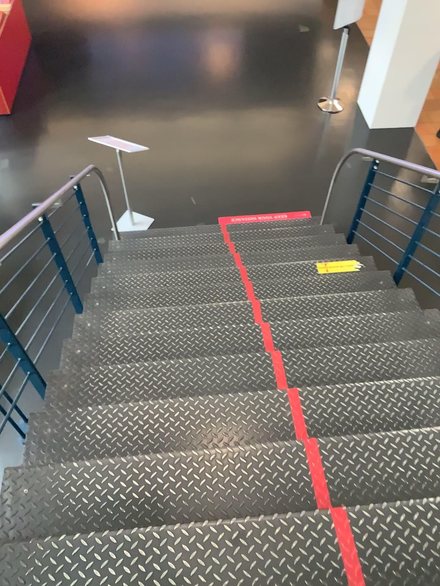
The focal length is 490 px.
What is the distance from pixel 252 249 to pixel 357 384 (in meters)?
2.13

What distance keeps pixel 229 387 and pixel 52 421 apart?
0.80m

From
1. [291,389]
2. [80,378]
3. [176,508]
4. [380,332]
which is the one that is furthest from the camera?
[380,332]

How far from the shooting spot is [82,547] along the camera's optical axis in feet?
4.84

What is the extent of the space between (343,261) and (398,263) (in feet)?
1.85

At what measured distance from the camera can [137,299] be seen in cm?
332

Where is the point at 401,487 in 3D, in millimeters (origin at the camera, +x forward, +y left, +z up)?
(1687, -628, -694)

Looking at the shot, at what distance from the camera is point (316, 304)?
310cm

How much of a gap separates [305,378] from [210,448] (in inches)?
25.4

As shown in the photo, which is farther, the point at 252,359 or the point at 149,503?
the point at 252,359

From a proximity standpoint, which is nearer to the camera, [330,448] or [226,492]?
[226,492]

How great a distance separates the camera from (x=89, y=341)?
9.08 feet

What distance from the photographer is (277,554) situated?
4.75 ft

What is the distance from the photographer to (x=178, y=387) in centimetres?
232

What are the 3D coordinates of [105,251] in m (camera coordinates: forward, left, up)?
(4.41, 1.03, 0.32)

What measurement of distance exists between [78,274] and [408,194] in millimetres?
2537

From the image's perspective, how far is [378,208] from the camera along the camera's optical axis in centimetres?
383

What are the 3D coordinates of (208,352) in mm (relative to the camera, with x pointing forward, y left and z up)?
(2607, 56, -350)

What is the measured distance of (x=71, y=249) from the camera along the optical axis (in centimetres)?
441

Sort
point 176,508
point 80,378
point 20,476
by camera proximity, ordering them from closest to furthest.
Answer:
point 176,508
point 20,476
point 80,378

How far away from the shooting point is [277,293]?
129 inches

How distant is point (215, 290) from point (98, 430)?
5.20 feet

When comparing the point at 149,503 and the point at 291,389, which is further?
the point at 291,389
